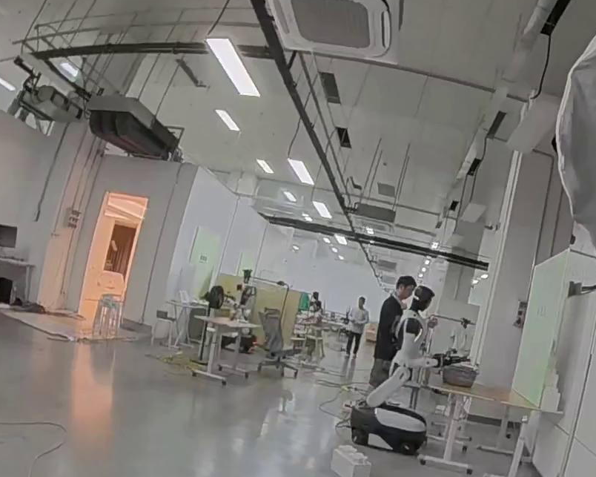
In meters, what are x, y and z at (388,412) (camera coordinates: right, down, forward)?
(0.765, 1.567, 3.520)

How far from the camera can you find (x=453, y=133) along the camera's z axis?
22.497ft

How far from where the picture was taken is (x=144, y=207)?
738.4 cm

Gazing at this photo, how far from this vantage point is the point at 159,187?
7.40 metres

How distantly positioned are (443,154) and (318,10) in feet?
16.72

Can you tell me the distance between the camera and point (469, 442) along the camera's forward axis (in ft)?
12.53

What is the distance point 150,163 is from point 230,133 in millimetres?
1650

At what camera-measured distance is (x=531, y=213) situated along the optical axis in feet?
17.52

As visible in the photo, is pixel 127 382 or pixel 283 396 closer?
pixel 127 382

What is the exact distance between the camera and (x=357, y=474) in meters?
2.58

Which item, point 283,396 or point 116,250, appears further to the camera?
point 116,250

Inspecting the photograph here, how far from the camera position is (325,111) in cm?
763.7

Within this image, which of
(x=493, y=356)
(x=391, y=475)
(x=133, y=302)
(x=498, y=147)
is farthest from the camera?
(x=133, y=302)

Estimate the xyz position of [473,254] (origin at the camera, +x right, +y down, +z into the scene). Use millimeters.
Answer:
(3038, 226, 6931)

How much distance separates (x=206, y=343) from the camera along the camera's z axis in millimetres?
6232

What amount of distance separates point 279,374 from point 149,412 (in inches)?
110.34

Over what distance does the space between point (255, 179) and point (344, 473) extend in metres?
6.59

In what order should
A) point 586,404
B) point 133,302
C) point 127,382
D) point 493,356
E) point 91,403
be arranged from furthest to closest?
point 133,302 → point 493,356 → point 127,382 → point 91,403 → point 586,404

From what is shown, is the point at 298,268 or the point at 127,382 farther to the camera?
the point at 298,268

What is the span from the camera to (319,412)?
445.8 cm

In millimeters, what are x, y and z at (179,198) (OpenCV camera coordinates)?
(-2073, -721, 7297)

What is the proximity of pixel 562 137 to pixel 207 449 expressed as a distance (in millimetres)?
3069

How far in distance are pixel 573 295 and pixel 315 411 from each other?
9.896 ft
